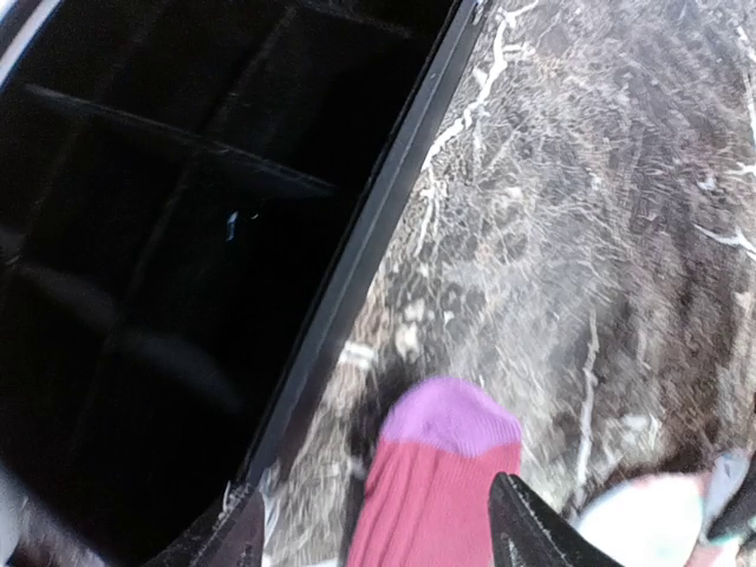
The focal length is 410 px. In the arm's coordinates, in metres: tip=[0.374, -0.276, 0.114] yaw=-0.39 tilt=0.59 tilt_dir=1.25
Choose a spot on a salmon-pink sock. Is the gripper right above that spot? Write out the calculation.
Salmon-pink sock: at (447, 437)
Going straight down, the gripper lands at: (384, 438)
Offset right in the image ≈ 0.028 m
Offset up in the image ≈ -0.003 m
Image right, in the arm's axes = (cos(yaw), sin(yaw)) = (cos(-0.39), sin(-0.39)) = (0.925, -0.380)
Image up, in the arm's axes = (-sin(yaw), cos(yaw)) = (0.380, 0.925)
Move = offset right × image right + offset up × image up = 0.028 × (0.925, -0.380) + (-0.003) × (0.380, 0.925) = (0.025, -0.013) m
Goal = tip + move = (0.374, -0.276) + (0.025, -0.013) = (0.399, -0.289) m
Distance to move = √(0.025² + (-0.013)²) = 0.028 m
Lined up (within 0.02 m)? 0.028 ≥ 0.02, so no
